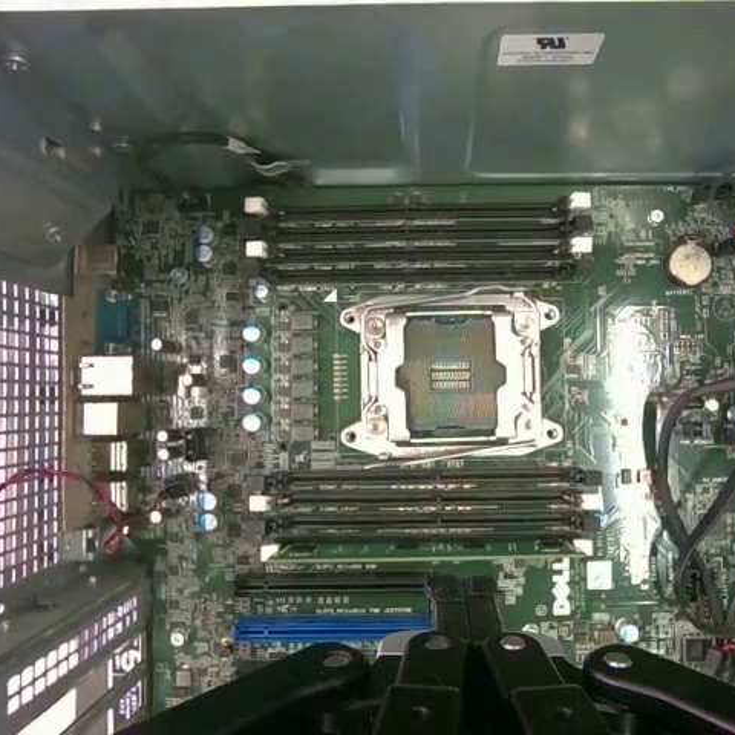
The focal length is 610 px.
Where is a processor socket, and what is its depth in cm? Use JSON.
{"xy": [450, 363], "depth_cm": 28.4}
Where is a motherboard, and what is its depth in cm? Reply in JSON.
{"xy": [389, 386], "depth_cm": 28.1}
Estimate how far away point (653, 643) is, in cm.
28.1
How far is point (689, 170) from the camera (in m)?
0.280
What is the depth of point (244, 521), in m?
0.285
